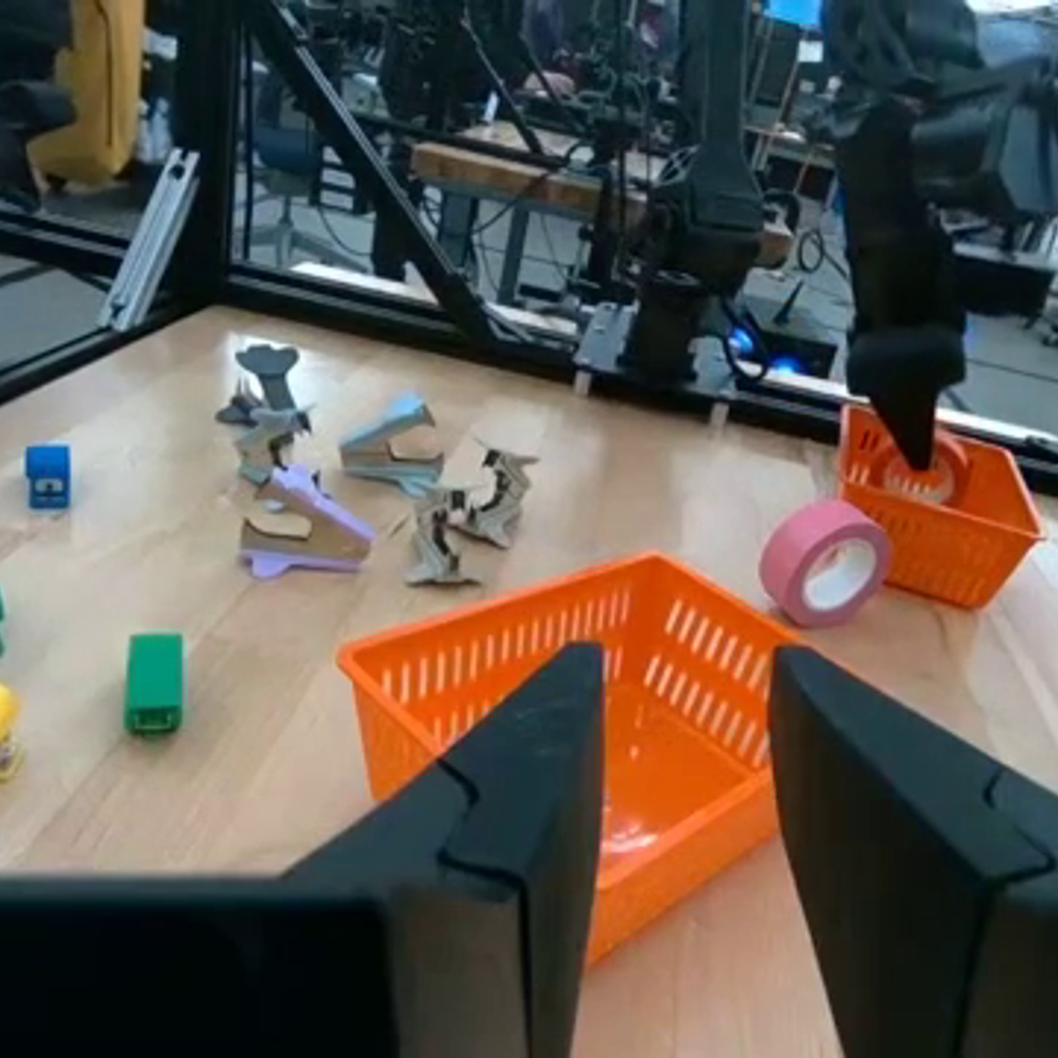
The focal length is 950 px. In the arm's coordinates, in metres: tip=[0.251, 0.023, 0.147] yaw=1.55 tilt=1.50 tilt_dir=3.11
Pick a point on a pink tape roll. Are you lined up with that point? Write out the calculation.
Pink tape roll: at (830, 556)
Where the gripper would land if lowered straight down: below the picture
Error right in the picture ≈ 0.125 m
Error up in the picture ≈ 0.333 m
Picture right, in the arm's axes = (cos(yaw), sin(yaw)) = (cos(1.55), sin(1.55)) = (0.021, 1.000)
Picture up, in the arm's axes = (-sin(yaw), cos(yaw)) = (-1.000, 0.021)
Move = error right · picture right + error up · picture up = 0.125 · (0.021, 1.000) + 0.333 · (-1.000, 0.021) = (-0.330, 0.132) m
Goal = tip + move = (0.251, 0.023) + (-0.330, 0.132) = (-0.079, 0.155) m
Distance to move = √((-0.330)² + 0.132²) = 0.355 m
Lined up (within 0.02 m)? 0.355 ≥ 0.02, so no
